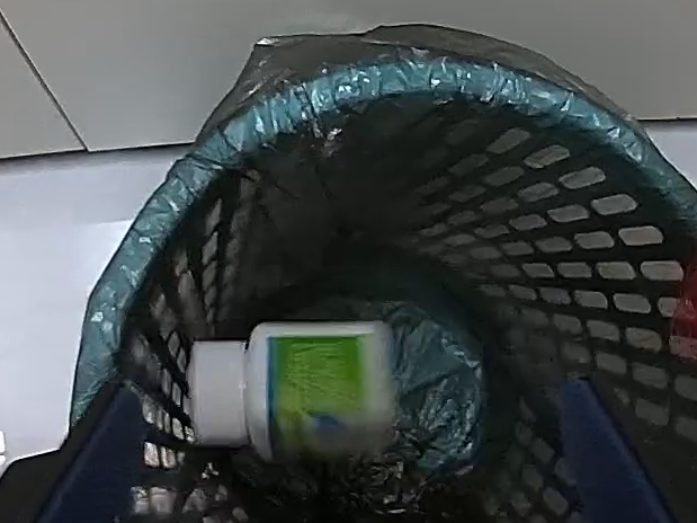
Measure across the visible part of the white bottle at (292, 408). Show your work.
Physical span ~ 4.5 cm
Endpoints: (292, 322), (292, 457)
Span in pixels = 457 - 322 = 135 px
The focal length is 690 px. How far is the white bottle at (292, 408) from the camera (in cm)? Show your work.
Depth = focal length * physical span / span in pixels = 690 * 4.5 / 135 = 23.0 cm
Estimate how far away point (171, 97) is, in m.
0.317
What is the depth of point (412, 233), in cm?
42.3
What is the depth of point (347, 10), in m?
0.251
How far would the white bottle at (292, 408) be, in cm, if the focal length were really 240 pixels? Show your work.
Depth = focal length * physical span / span in pixels = 240 * 4.5 / 135 = 8.0 cm
